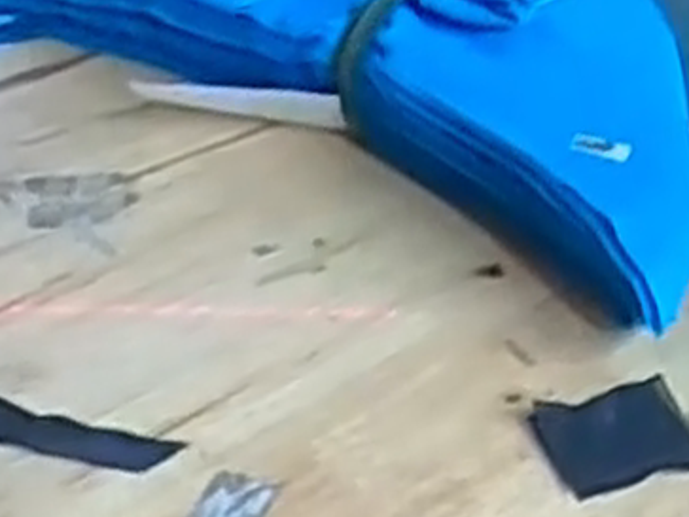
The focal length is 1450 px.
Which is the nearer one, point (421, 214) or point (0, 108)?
point (421, 214)

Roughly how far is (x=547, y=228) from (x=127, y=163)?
289 mm

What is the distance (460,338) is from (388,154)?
0.172 metres

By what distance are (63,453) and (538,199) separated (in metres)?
0.297

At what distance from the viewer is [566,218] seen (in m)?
0.801

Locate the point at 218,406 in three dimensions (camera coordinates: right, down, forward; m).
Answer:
(-0.066, 0.077, 0.751)

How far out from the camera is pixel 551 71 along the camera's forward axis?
87.0 centimetres

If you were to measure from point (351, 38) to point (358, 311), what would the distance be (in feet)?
0.676

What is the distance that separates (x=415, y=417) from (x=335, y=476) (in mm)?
61

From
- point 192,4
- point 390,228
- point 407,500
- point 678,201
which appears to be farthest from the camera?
point 192,4

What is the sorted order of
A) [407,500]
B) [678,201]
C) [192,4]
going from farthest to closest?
[192,4] > [678,201] > [407,500]

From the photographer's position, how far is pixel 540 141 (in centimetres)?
82.1

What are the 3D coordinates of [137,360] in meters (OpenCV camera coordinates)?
(-0.111, 0.055, 0.770)

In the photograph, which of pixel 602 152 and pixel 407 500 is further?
pixel 602 152

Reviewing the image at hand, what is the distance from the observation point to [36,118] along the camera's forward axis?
98.4 cm

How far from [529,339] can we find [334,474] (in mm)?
161

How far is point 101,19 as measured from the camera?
3.382 ft

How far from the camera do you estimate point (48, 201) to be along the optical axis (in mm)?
908

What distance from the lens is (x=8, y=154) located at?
94.5cm

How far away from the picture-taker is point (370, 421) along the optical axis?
0.750 metres

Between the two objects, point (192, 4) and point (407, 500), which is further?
point (192, 4)

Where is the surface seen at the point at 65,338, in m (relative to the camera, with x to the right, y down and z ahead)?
(-0.152, 0.043, 0.783)

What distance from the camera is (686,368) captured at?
0.792 metres
